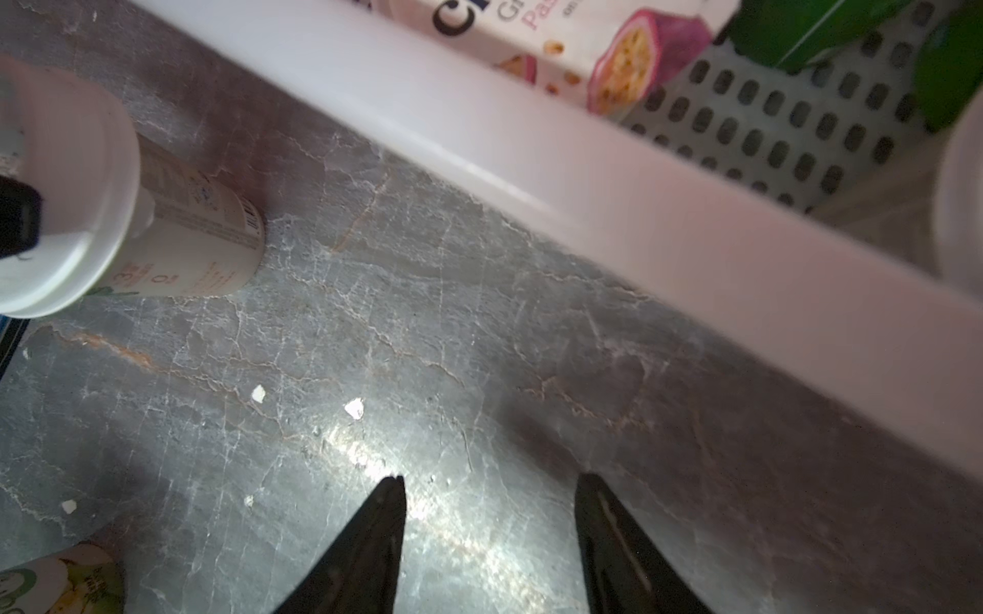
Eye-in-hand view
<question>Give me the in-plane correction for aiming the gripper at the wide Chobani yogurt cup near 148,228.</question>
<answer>111 millimeters to the left and 57 millimeters up, roughly.</answer>
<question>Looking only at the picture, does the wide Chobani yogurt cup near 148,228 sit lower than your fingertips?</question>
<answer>No.</answer>
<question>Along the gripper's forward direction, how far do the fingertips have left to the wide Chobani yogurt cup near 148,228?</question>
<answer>That'd be 47 millimeters.</answer>
